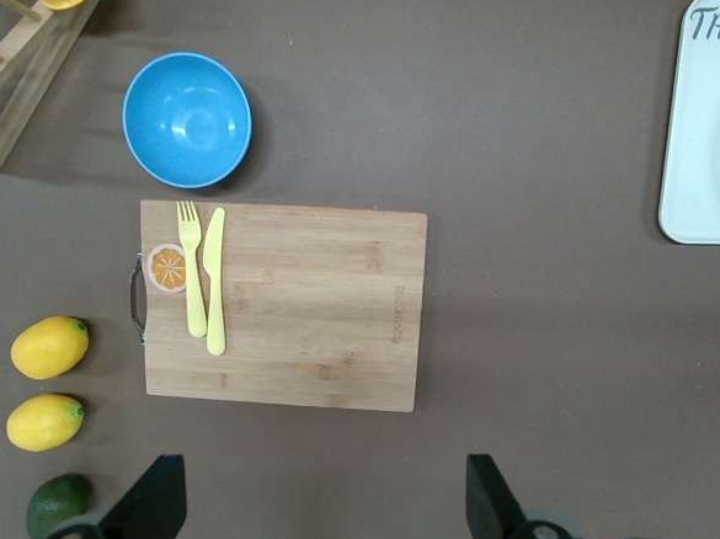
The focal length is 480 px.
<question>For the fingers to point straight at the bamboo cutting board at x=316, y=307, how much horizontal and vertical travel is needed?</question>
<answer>3.7 cm left and 0.3 cm up, roughly.</answer>
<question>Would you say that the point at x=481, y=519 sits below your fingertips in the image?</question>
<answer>Yes.</answer>
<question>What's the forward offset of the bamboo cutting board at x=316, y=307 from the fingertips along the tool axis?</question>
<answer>38.8 cm more.</answer>
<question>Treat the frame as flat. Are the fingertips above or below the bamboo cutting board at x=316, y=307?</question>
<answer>In the frame, the fingertips are below the bamboo cutting board at x=316, y=307.</answer>
